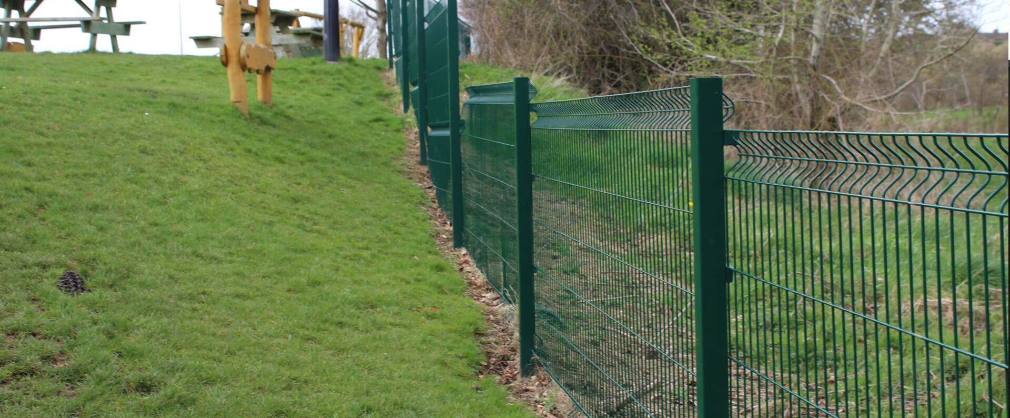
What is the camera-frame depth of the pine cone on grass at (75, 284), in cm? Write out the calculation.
Edge pixels: (58, 289), (89, 289)
True size across the view ≈ 18.6 cm
Apparent size = 89 − 58 = 31 px
Focal length ≈ 710 px
Depth = focal length × true size ÷ apparent size = 710 × 18.6 ÷ 31 = 426.0 cm
